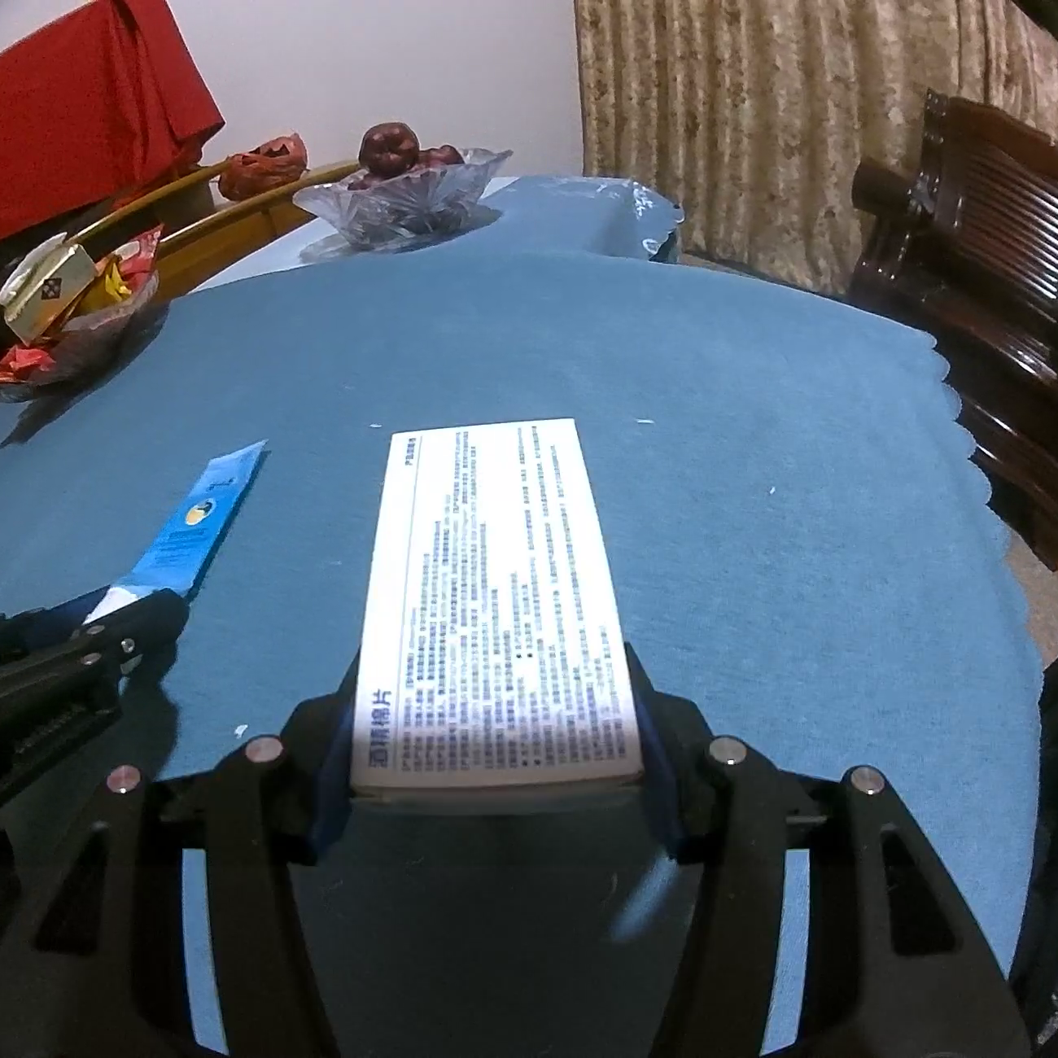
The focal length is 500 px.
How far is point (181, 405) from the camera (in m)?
0.304
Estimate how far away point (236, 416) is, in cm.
27.5
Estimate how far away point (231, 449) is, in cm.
25.1
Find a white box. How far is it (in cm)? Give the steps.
Location: (495, 585)
Edges: (364, 620), (615, 600)
Size in the image = sqrt((615 - 364)**2 + (620 - 600)**2) = 252 px
True size ~ 5.5 cm
Distance = focal length * true size / size in the image = 500 * 5.5 / 252 = 10.9 cm
